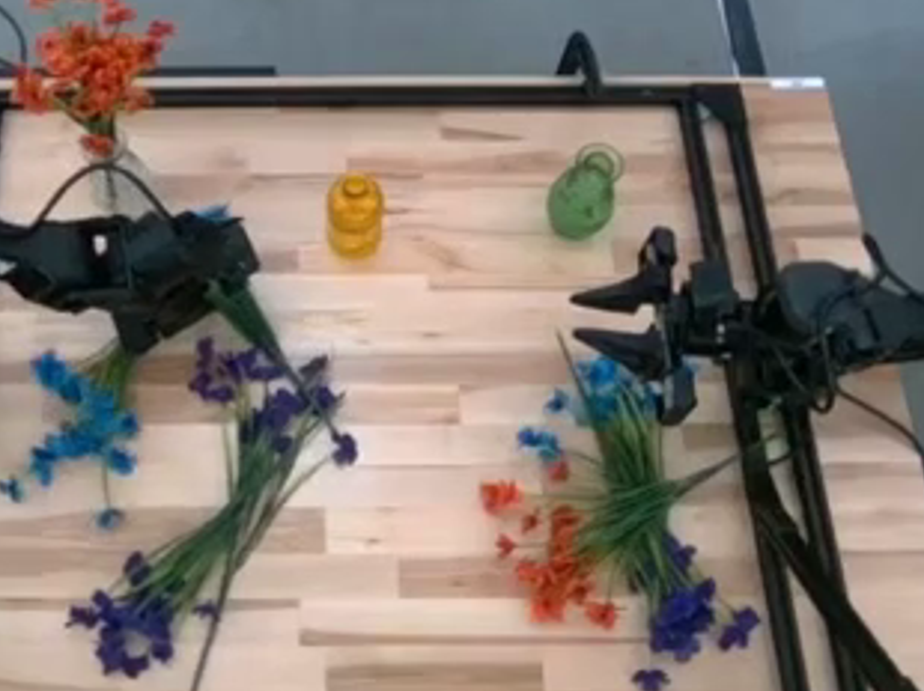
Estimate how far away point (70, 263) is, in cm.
83.4
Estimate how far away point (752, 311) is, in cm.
84.8
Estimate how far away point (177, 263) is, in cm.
86.6
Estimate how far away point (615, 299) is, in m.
0.889
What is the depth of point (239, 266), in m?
0.960
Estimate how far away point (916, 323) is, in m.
0.855
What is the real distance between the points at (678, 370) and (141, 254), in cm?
48.3
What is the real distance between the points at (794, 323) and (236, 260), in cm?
51.3
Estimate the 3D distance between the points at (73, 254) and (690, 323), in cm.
54.9
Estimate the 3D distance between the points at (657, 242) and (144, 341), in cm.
52.9
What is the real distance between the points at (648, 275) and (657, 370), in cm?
8.8
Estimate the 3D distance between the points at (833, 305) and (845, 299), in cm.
1.4
